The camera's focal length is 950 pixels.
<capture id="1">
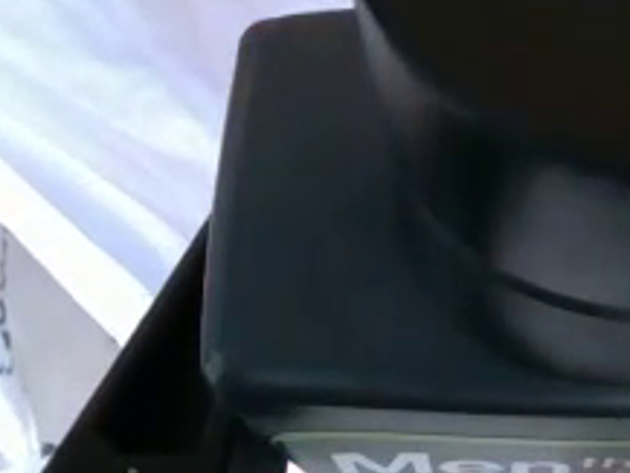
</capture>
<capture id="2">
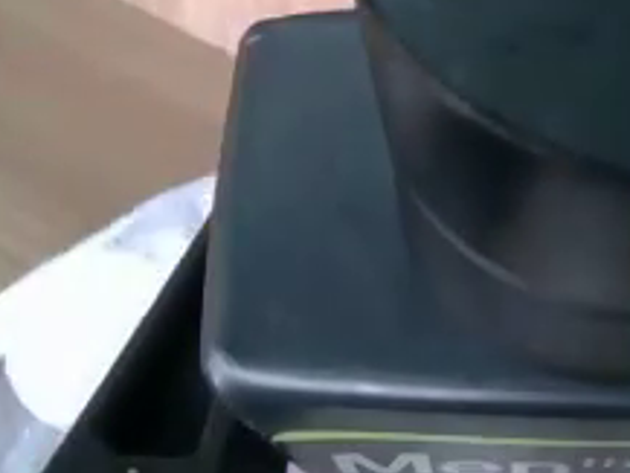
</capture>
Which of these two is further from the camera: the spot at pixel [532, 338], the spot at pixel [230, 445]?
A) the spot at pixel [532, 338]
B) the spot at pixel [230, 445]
B) the spot at pixel [230, 445]
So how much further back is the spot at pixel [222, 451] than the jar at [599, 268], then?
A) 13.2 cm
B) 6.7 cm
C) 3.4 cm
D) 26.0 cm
C) 3.4 cm
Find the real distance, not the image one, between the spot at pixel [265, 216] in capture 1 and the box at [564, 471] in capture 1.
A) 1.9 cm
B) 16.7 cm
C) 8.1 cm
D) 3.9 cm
D) 3.9 cm
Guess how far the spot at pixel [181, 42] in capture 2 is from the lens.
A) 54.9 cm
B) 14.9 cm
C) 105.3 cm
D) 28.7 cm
A) 54.9 cm
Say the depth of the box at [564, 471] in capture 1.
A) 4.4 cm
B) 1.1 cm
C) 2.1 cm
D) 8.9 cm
D) 8.9 cm
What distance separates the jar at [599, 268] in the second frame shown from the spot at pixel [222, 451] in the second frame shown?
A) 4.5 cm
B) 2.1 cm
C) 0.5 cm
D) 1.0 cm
A) 4.5 cm
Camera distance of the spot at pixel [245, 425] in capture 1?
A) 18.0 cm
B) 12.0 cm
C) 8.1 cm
C) 8.1 cm
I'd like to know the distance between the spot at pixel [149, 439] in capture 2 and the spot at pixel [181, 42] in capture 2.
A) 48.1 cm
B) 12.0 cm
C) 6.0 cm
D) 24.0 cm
A) 48.1 cm
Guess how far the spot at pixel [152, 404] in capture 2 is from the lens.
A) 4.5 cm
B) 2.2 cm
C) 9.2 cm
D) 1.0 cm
C) 9.2 cm
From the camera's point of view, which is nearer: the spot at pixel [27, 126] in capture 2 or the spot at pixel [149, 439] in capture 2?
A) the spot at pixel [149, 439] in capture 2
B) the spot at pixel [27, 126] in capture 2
A) the spot at pixel [149, 439] in capture 2
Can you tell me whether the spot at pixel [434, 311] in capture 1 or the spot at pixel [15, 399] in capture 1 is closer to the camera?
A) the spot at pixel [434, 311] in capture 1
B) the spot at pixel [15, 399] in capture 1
A) the spot at pixel [434, 311] in capture 1
